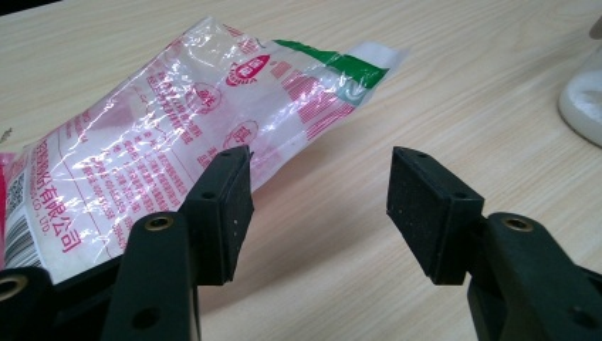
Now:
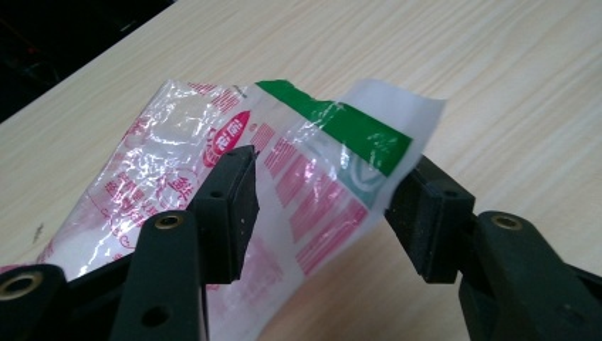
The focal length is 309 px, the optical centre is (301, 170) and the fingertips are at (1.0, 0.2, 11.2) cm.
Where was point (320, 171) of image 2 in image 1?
[324, 87]
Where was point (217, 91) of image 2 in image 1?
[244, 37]
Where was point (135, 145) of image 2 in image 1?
[174, 56]
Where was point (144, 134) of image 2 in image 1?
[183, 50]
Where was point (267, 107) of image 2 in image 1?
[285, 53]
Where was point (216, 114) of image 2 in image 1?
[239, 54]
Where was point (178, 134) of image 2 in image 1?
[210, 58]
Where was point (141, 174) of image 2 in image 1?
[175, 78]
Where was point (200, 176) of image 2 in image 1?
[224, 93]
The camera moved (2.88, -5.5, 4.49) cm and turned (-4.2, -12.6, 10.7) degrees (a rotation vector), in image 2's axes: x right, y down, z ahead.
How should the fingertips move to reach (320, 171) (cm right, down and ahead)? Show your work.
Match in image 1: (324, 87)
Lens distortion: small
Without the rotation = (324, 87) rotated by (4.2, 12.6, -10.7) degrees = (376, 49)
Parallax in y = 49 - 171 = -122 px
Pixels from centre = 49 - 170 = -121 px
Depth = (focal length × move down - pixels from centre × move ahead) / parallax = (309 × (-5.5) - (-121) × 4.49) / (-122) = (-1699.5 - (-543.29)) / (-122) = -1156.21 / (-122) = 9.5 cm
Right of the camera = (x - centre x) × depth / focal length = (320 - 301) × 9.5 / 309 = 0.6 cm
Down from the camera = (y - centre y) × depth / focal length = (171 - 170) × 9.5 / 309 = 0.0 cm
Offset = (right, down, depth) - fingertips = (0.6, 0.0, 9.5) - (1.0, 0.2, 11.2) = (-0.4, -0.2, -1.7) cm
Between the fingers? yes
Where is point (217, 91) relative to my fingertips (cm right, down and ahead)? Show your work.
Match in image 1: (244, 37)
Lens distortion: small
Without the rotation = (244, 37) rotated by (4.2, 12.6, -10.7) degrees = (286, 20)
Parallax in y = 20 - 91 = -71 px
Pixels from centre = 20 - 170 = -150 px
Depth = (focal length × move down - pixels from centre × move ahead) / parallax = (309 × (-5.5) - (-150) × 4.49) / (-71) = (-1699.5 - (-673.5)) / (-71) = -1026 / (-71) = 14.5 cm
Right of the camera = (x - centre x) × depth / focal length = (217 - 301) × 14.5 / 309 = -3.9 cm
Down from the camera = (y - centre y) × depth / focal length = (91 - 170) × 14.5 / 309 = -3.7 cm
Offset = (right, down, depth) - fingertips = (-3.9, -3.7, 14.5) - (1.0, 0.2, 11.2) = (-4.9, -3.9, 3.3) cm
Between the fingers? no
